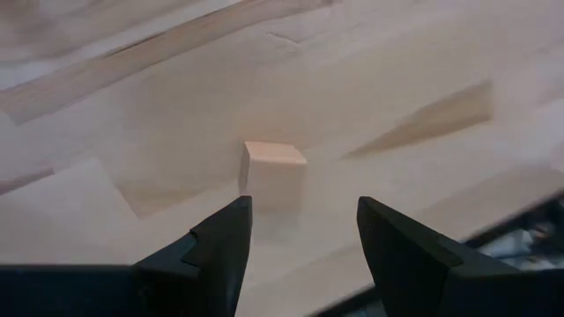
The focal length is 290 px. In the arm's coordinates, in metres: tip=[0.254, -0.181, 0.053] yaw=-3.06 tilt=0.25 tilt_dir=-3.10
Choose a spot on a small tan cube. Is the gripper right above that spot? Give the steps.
Small tan cube: pixel (274, 172)
Where the gripper would land: (285, 173)
Offset right in the image ≈ -0.006 m
Offset up in the image ≈ 0.001 m
Image right, in the arm's axes = (cos(yaw), sin(yaw)) = (cos(-3.06), sin(-3.06)) = (-0.997, -0.082)
Image up, in the arm's axes = (-sin(yaw), cos(yaw)) = (0.082, -0.997)
Move = offset right × image right + offset up × image up = -0.006 × (-0.997, -0.082) + 0.001 × (0.082, -0.997) = (0.006, -0.001) m
Goal = tip + move = (0.254, -0.181) + (0.006, -0.001) = (0.260, -0.182) m
Distance to move = √(0.006² + (-0.001)²) = 0.006 m
Lined up (within 0.02 m)? 0.006 < 0.02, so yes
